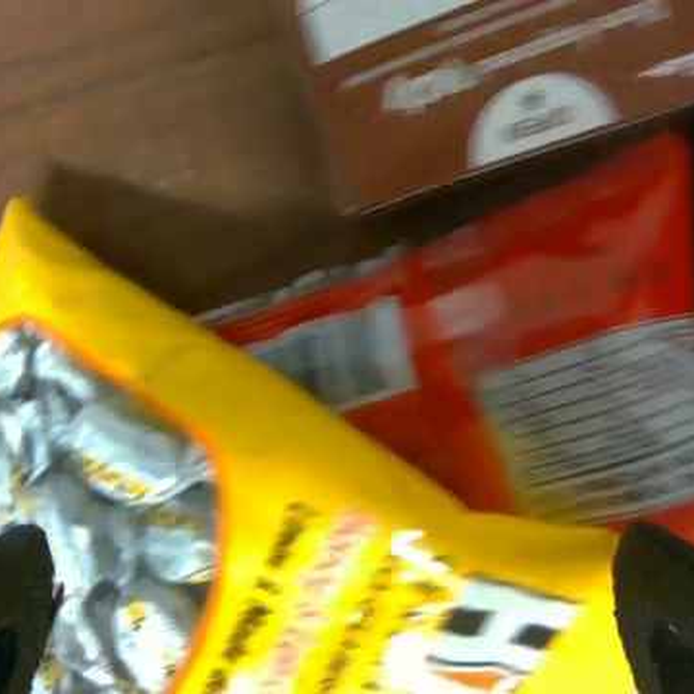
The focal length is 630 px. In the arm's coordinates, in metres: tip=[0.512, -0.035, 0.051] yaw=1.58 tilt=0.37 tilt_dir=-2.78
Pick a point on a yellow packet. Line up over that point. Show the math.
Yellow packet: at (290, 560)
Spot straight below the gripper: (328, 555)
Gap right in the image ≈ -0.006 m
Gap up in the image ≈ -0.002 m
Image right, in the arm's axes = (cos(yaw), sin(yaw)) = (cos(1.58), sin(1.58)) = (-0.009, 1.000)
Image up, in the arm's axes = (-sin(yaw), cos(yaw)) = (-1.000, -0.009)
Move = gap right × image right + gap up × image up = -0.006 × (-0.009, 1.000) + (-0.002) × (-1.000, -0.009) = (0.002, -0.006) m
Target = tip + move = (0.512, -0.035) + (0.002, -0.006) = (0.514, -0.041) m
Length of the move = √(0.002² + (-0.006)²) = 0.006 m
Lined up before the move (within 0.02 m)? 0.006 < 0.02, so yes
